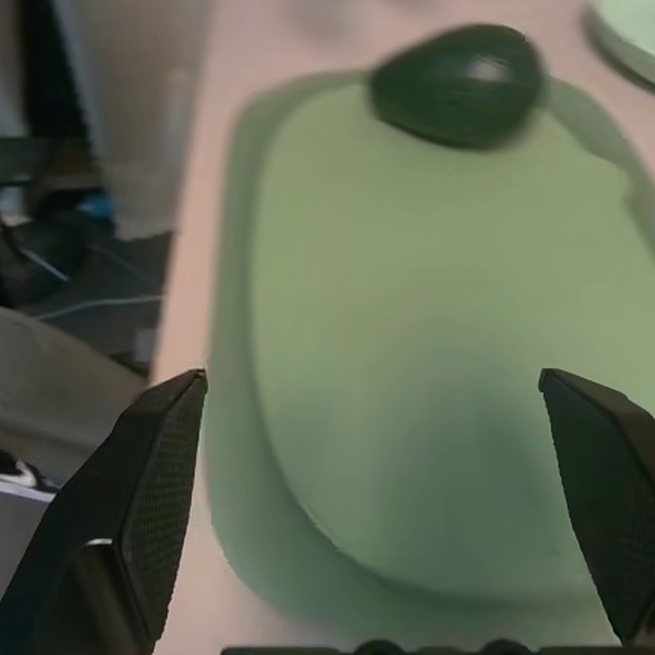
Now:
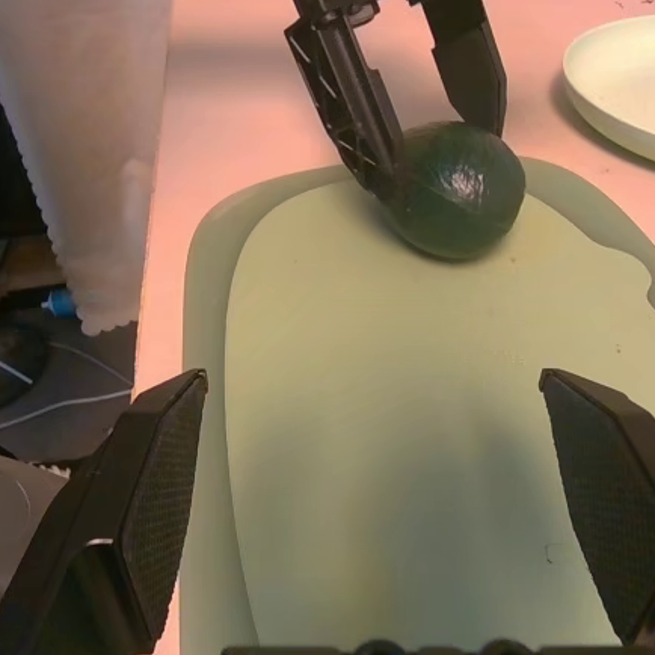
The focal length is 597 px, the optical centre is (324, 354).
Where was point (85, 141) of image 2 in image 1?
[131, 43]
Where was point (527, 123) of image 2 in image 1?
[546, 40]
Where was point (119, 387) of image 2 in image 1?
[152, 292]
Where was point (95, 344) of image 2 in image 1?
[130, 250]
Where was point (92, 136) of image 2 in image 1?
[139, 39]
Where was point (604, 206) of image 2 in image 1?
[601, 121]
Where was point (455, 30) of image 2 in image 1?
out of view
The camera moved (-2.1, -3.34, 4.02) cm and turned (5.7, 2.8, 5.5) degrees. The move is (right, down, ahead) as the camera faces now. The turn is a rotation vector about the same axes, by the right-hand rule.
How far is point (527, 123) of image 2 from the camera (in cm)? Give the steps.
Match in image 1: (546, 40)
Lens distortion: small
With the camera's turn undone = (546, 40) rotated by (-5.7, -2.8, -5.5) degrees = (478, 99)
Disparity in x = 478 - 527 = -49 px
Pixels from centre = 478 - 324 = 154 px
Depth = (focal length * move right - pixels from centre * move ahead) / disparity = (597 * (-2.1) - 154 * 4.02) / (-49) = (-1253.7 - 619.08) / (-49) = -1872.78 / (-49) = 38.2 cm
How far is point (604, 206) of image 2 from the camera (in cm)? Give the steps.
Match in image 1: (601, 121)
Lens distortion: small
With the camera's turn undone = (601, 121) rotated by (-5.7, -2.8, -5.5) degrees = (538, 168)
Disparity in x = 538 - 604 = -66 px
Pixels from centre = 538 - 324 = 214 px
Depth = (focal length * move right - pixels from centre * move ahead) / disparity = (597 * (-2.1) - 214 * 4.02) / (-66) = (-1253.7 - 860.28) / (-66) = -2113.98 / (-66) = 32.0 cm
